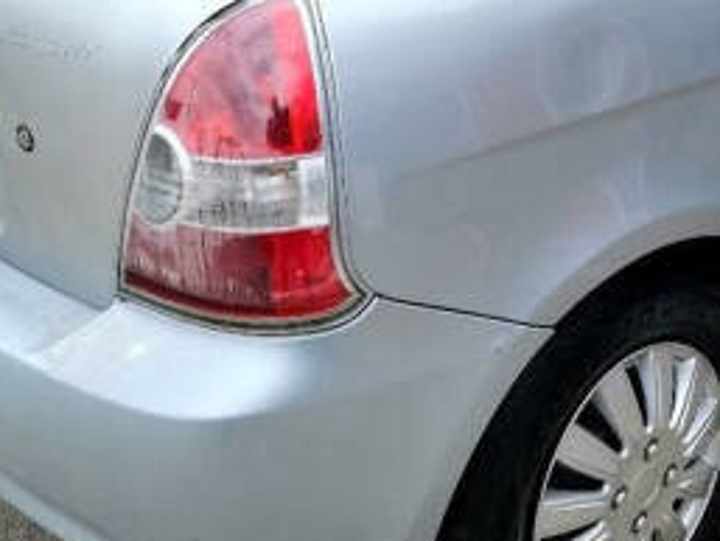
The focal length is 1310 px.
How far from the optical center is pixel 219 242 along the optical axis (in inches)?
60.7

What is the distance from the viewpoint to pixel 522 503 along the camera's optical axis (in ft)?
5.86

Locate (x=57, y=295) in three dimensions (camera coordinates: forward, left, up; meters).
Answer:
(1.76, 0.39, -0.03)

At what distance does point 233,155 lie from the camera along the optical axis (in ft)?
4.94

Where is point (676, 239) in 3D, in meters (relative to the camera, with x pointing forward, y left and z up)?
(1.80, -0.44, 0.04)

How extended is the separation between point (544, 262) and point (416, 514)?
0.35 metres

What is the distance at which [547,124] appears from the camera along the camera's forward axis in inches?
63.6

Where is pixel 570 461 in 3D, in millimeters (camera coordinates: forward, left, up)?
(1851, -296, -265)

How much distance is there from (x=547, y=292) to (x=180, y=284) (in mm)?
455

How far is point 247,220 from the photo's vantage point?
1.52m

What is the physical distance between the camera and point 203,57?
1.50 metres

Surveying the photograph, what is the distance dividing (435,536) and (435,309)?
0.34 metres

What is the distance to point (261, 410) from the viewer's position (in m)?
1.54

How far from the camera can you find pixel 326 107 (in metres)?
1.48

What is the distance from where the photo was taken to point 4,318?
1.78 metres
